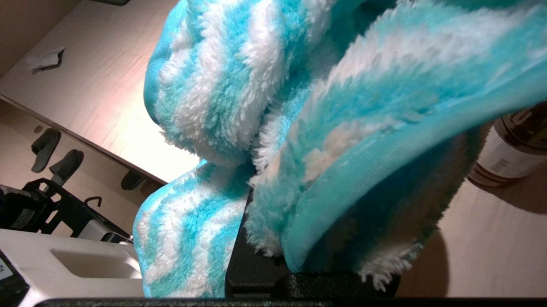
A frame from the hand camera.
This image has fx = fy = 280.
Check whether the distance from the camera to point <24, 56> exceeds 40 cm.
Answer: Yes.
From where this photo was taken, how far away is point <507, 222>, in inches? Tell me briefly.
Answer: The estimated depth of point <507, 222> from the camera is 11.7 in.
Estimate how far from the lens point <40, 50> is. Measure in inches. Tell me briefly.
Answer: The z-distance from the camera to point <40, 50> is 27.5 in.
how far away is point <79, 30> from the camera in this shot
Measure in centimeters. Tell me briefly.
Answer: The range from the camera to point <79, 30> is 69.3 cm.
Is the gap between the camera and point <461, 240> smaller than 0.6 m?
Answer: Yes.
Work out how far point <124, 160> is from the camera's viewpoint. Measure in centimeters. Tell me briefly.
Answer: Relative to the camera, point <124, 160> sits at a depth of 45.9 cm.
